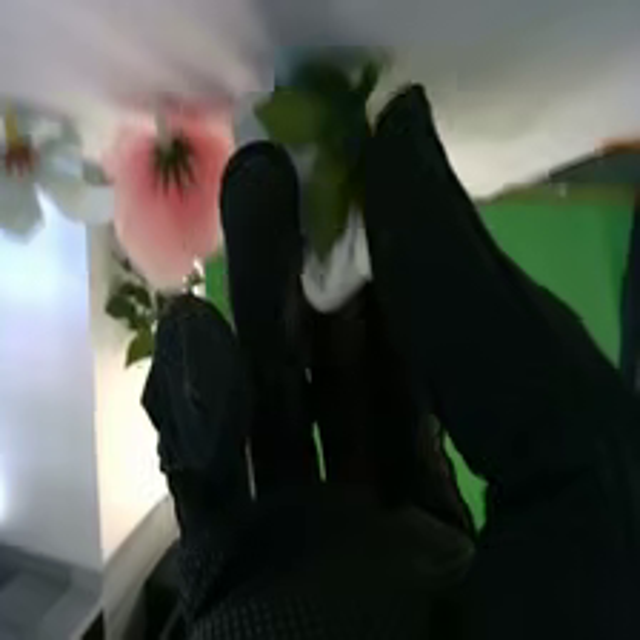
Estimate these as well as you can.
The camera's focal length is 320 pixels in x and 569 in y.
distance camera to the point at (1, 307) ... 2.44 m
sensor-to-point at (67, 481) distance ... 2.53 m
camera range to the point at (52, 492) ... 2.55 m
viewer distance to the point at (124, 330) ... 2.73 m
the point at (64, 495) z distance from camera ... 2.55 m
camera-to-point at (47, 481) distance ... 2.55 m
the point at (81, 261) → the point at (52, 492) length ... 1.09 m
